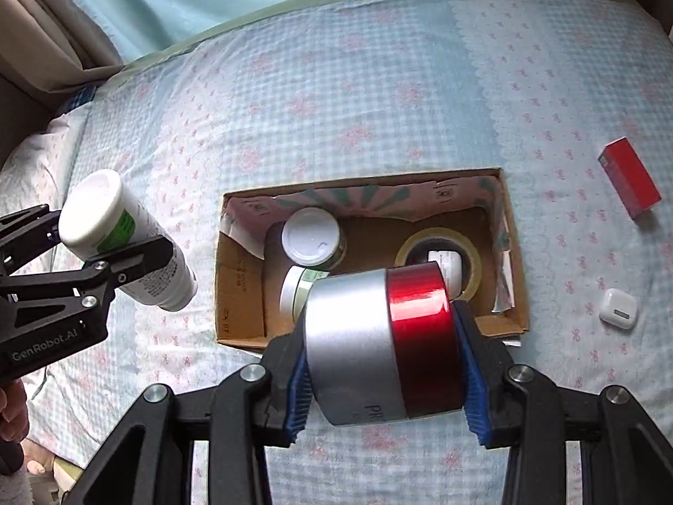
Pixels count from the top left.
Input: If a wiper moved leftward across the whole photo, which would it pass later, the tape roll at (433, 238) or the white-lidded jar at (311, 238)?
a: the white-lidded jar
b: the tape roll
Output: a
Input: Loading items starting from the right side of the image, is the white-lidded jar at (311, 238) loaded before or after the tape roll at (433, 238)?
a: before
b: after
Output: b
